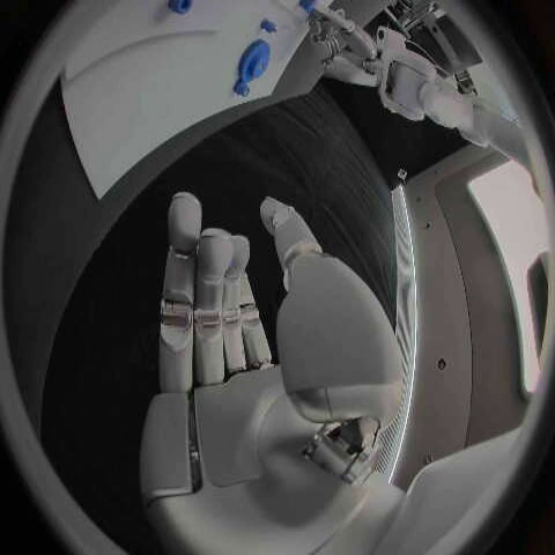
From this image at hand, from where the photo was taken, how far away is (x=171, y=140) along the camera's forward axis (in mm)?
159

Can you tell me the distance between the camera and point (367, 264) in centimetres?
120.2

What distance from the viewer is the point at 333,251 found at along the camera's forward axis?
3.105ft

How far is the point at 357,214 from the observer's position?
1.266m

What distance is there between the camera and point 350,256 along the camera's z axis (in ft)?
3.501

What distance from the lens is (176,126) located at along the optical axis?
148 millimetres
